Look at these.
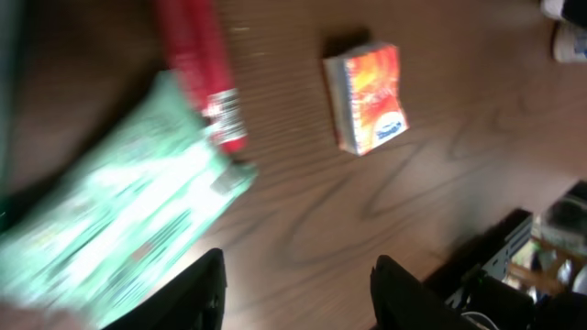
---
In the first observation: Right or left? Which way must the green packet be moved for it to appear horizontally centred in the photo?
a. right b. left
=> a. right
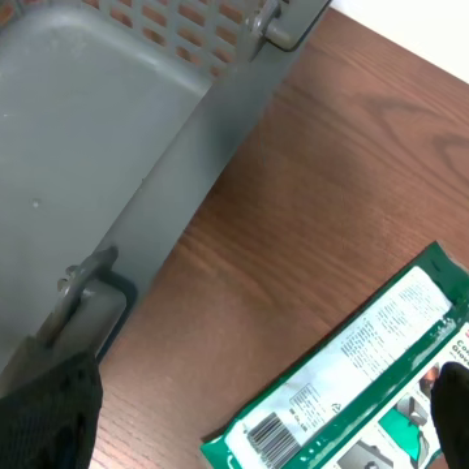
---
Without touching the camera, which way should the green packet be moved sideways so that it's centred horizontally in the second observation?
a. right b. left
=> b. left
